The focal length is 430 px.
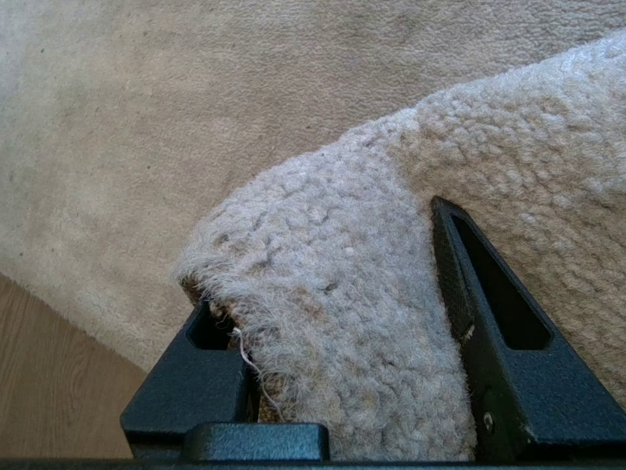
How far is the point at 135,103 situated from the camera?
580 millimetres

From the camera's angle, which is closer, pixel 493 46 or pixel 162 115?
pixel 493 46

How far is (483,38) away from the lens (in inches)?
13.50

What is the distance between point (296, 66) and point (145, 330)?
344 mm

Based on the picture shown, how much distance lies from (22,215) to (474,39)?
718 mm

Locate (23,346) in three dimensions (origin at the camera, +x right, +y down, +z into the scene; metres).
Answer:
(-0.440, 0.170, 0.634)

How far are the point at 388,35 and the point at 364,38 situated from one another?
0.024m

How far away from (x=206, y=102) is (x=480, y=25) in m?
0.310

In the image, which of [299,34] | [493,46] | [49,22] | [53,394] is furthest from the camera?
[49,22]

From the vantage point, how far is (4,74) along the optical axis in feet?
2.689

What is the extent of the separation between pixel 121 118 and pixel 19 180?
11.00 inches

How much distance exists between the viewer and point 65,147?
2.164ft

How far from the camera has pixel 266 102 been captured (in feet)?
1.492

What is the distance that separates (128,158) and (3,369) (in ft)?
1.321

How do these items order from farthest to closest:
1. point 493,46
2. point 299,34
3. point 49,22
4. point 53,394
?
point 49,22, point 53,394, point 299,34, point 493,46

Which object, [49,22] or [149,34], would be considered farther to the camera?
[49,22]

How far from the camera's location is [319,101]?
1.374ft

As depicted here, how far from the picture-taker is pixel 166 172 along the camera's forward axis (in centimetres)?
52.1

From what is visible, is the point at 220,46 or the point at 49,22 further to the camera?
the point at 49,22

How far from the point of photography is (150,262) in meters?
0.510

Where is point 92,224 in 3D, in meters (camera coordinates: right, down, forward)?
(-0.306, -0.014, 0.588)

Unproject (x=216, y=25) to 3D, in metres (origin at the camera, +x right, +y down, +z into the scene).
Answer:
(-0.119, -0.258, 0.521)

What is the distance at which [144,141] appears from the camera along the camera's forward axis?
1.827 ft
